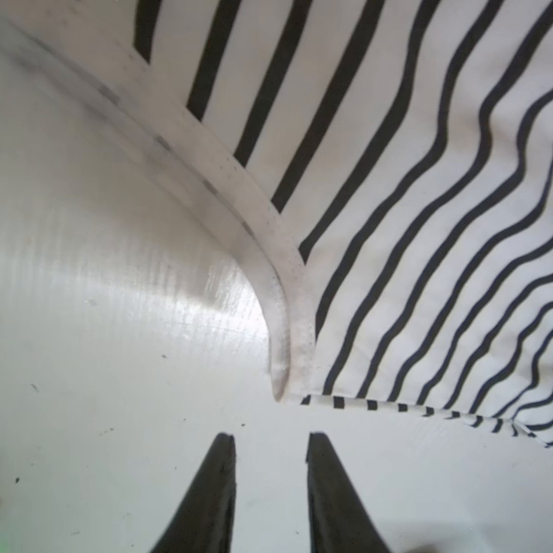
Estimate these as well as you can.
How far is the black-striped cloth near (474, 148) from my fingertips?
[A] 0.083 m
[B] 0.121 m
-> B
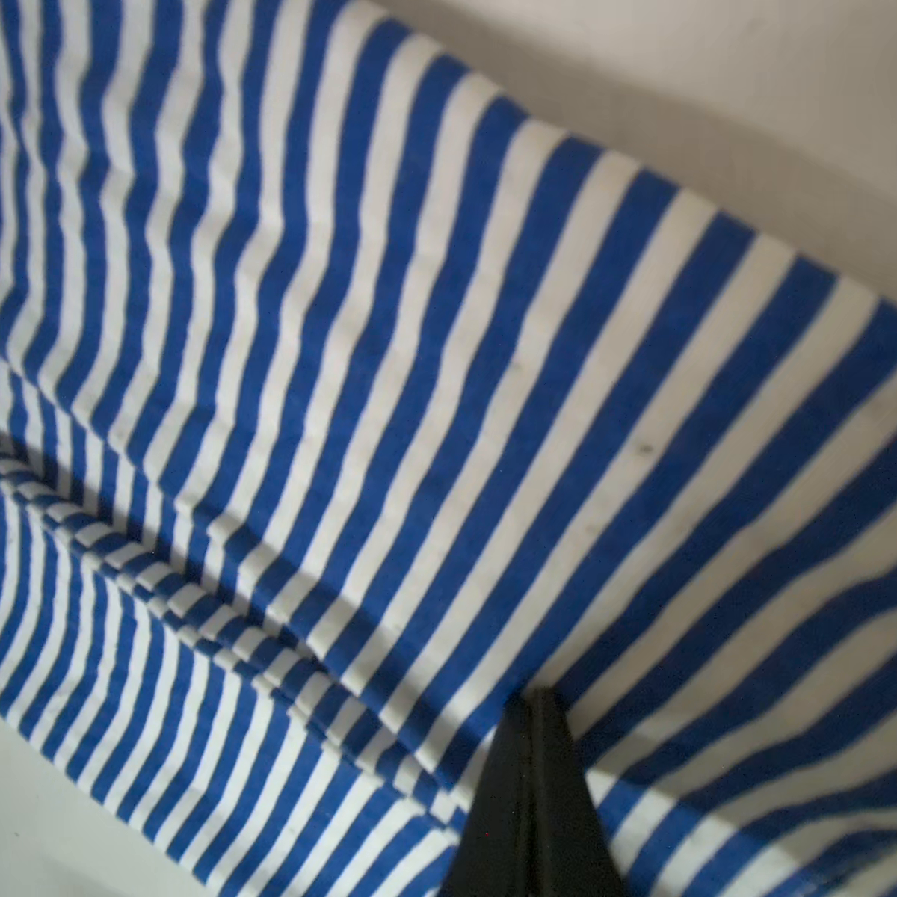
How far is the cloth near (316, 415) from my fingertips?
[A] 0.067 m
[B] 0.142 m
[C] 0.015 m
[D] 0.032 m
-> A
